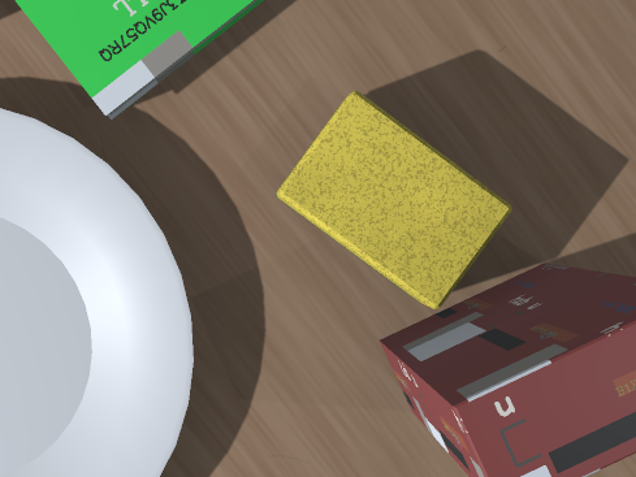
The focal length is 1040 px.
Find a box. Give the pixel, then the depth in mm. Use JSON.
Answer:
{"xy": [563, 376], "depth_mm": 335}

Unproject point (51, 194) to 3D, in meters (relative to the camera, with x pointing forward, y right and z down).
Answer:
(0.484, -0.126, -0.021)

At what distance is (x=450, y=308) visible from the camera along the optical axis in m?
0.505

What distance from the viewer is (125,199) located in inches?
18.80

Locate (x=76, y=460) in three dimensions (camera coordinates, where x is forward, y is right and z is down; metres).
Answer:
(0.491, -0.116, 0.107)

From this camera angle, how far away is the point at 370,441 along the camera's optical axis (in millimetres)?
510

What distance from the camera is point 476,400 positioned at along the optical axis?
333 millimetres

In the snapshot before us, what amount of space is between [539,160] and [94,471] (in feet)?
0.861

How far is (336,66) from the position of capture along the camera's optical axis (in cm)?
50.5

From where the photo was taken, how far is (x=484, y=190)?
1.542 feet

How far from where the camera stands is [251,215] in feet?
1.651

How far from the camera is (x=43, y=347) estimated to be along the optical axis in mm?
493

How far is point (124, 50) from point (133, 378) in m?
0.155

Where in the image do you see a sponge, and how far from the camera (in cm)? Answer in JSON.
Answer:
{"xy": [393, 200], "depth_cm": 46.7}
